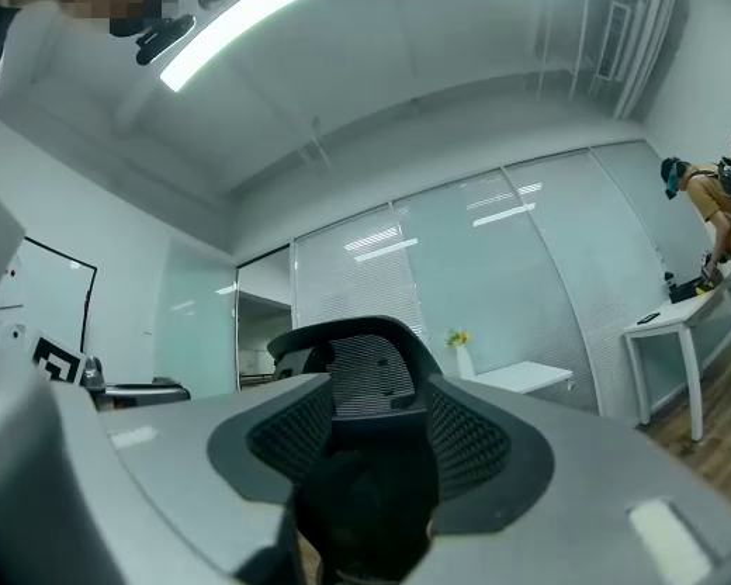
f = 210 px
- Give the depth of the chair relative to the camera. No need to be exact. Tell me briefly.
- Estimated at 32cm.
- Please tell me whether the spot at pixel (212, 127) or the spot at pixel (570, 262) is farther from the camera. Answer in a sentence.
- The spot at pixel (212, 127) is more distant.
- Does the spot at pixel (450, 104) appear deeper in the image than the spot at pixel (256, 169)? Write 1 for yes and 0 for no.
- 0
